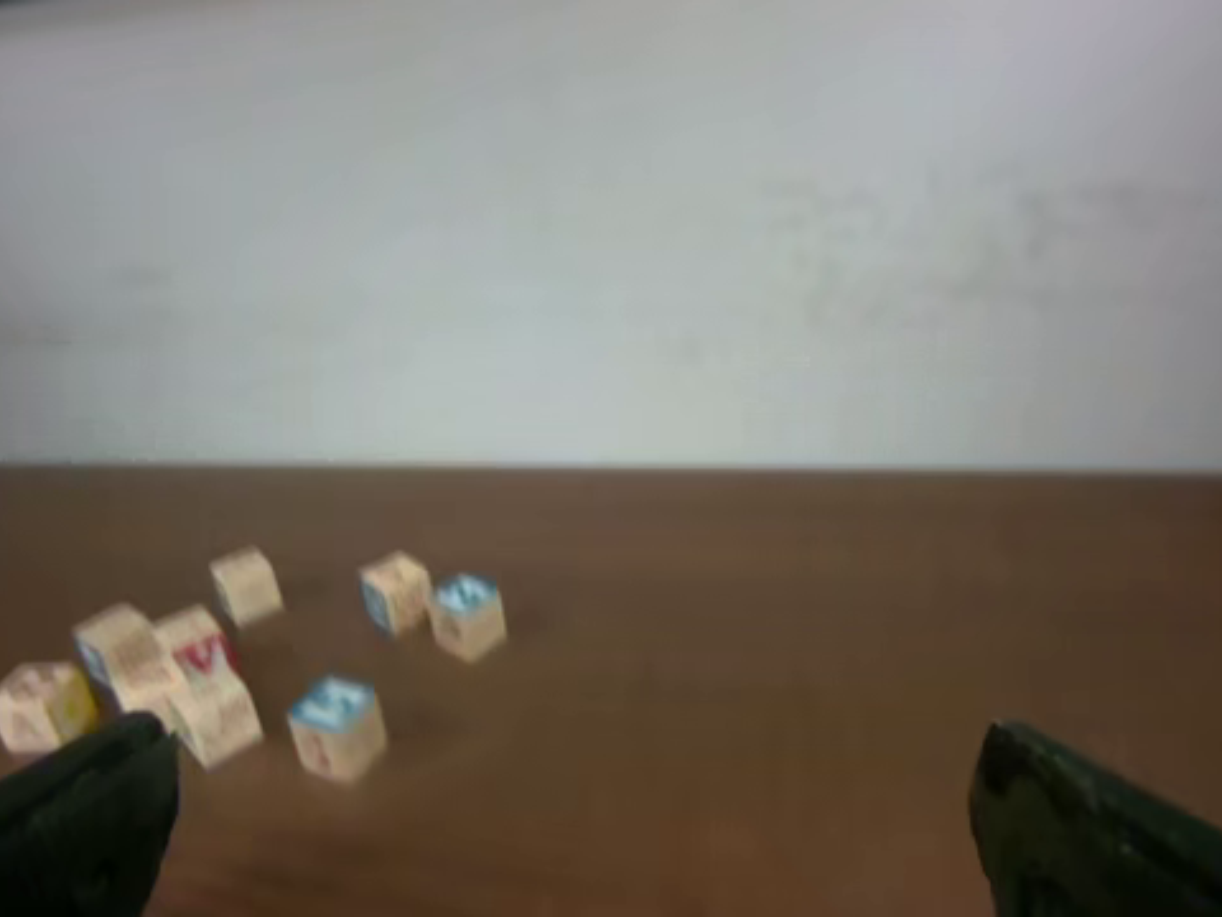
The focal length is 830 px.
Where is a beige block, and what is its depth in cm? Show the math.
Location: (248, 584)
Opposite edges: (234, 553), (259, 616)
Size in the image = √((259 − 234)² + (616 − 553)²) = 68 px
Real size ≈ 4.3 cm
Depth = focal length × real size ÷ size in the image = 830 × 4.3 ÷ 68 = 52.5 cm
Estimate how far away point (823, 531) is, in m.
0.55
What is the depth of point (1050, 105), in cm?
50.6
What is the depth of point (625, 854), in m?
0.33
